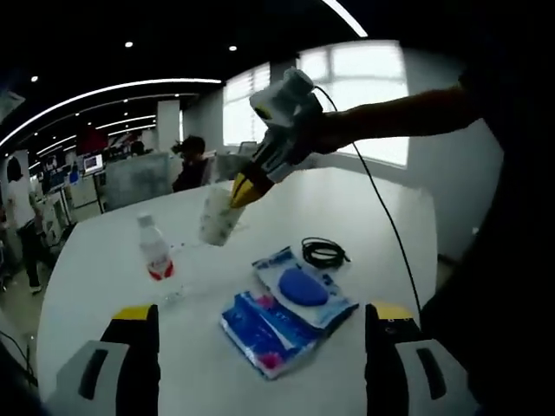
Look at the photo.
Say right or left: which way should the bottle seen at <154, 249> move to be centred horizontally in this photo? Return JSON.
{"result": "right"}
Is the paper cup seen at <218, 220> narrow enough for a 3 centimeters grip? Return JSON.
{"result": false}
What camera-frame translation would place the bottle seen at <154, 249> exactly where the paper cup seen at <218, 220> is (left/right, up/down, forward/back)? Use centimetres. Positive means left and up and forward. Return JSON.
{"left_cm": -10.9, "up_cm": 4.6, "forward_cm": 1.5}
